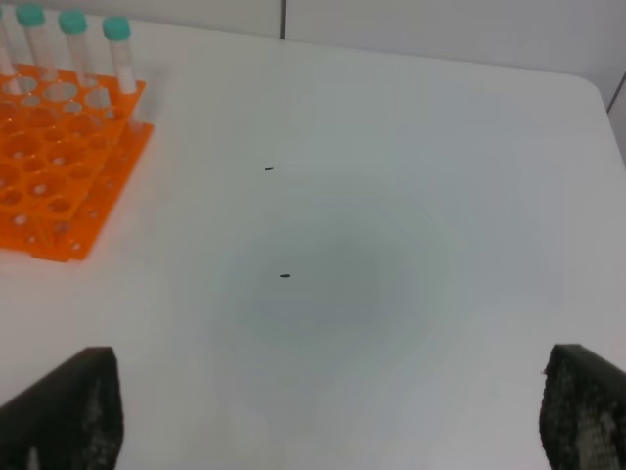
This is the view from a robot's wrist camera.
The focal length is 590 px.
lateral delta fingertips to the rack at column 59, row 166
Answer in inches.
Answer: 7.3 inches to the left, approximately.
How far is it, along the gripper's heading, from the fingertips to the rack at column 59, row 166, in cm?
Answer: 34.4 centimeters more.
